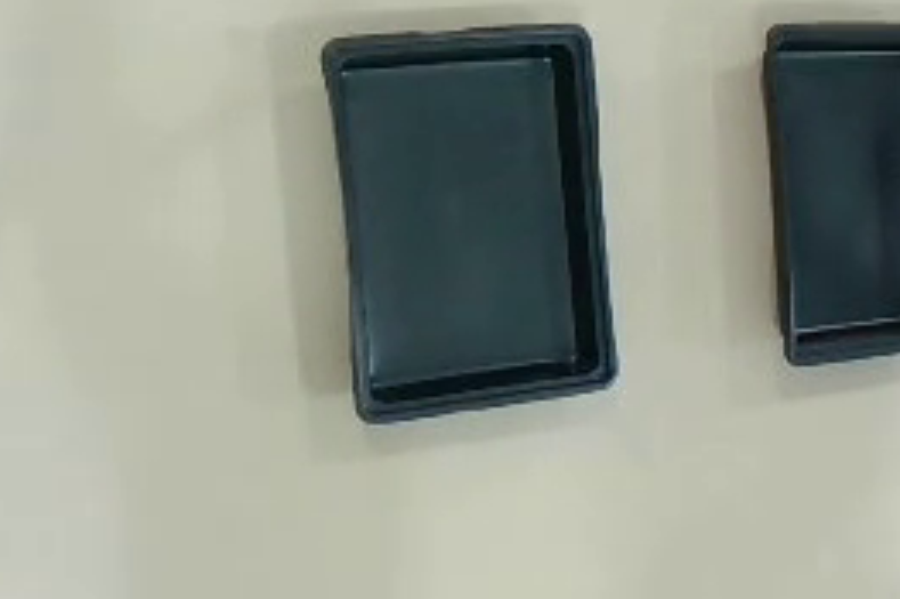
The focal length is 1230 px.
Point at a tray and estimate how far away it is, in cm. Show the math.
Position in the image: (463, 128)
Edges: (454, 34), (490, 406)
Span in pixels = sqrt((490 - 454)**2 + (406 - 34)**2) = 374 px
Physical span ~ 18.9 cm
Distance = focal length * physical span / span in pixels = 1230 * 18.9 / 374 = 62.2 cm
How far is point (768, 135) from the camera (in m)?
0.68
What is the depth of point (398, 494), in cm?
65.3
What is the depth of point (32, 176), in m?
0.57
